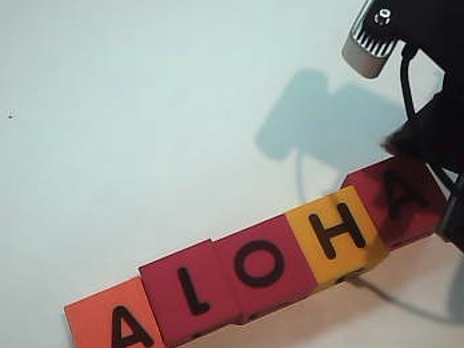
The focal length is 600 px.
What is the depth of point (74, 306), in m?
0.38
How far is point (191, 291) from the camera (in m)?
0.38
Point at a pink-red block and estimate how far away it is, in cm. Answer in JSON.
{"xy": [404, 199], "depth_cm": 38.9}
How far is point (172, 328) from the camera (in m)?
0.37
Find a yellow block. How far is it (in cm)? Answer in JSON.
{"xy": [335, 231], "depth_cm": 38.4}
